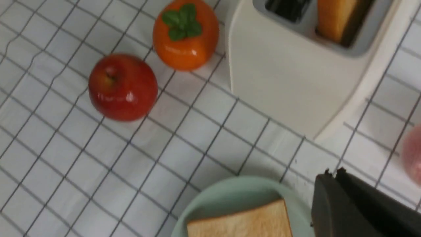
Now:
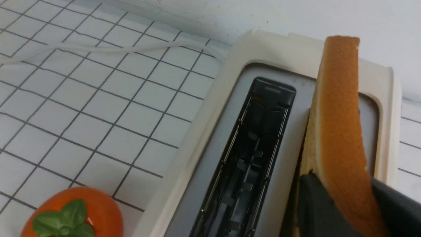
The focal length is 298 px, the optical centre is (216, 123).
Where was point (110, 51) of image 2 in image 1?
out of view
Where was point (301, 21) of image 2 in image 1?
out of view
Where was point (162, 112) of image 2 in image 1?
out of view
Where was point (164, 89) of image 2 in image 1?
out of view
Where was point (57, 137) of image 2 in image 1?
out of view
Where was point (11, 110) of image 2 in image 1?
out of view
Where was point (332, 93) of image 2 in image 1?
out of view
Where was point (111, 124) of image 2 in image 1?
out of view
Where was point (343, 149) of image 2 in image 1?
out of view
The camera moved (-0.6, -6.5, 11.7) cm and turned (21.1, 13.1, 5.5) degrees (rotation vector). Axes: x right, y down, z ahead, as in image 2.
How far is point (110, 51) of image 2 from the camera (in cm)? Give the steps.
Same point in image 1: out of view, so can't triangulate
Estimated depth ≈ 45.2 cm
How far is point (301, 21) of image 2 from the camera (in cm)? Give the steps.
Same point in image 1: out of view, so can't triangulate
Estimated depth ≈ 40.4 cm
